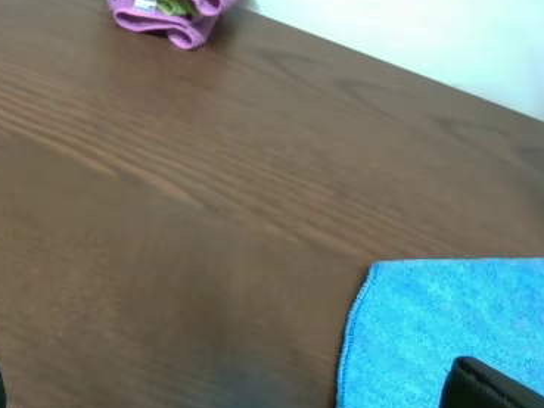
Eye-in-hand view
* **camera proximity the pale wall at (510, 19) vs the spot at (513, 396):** the spot at (513, 396)
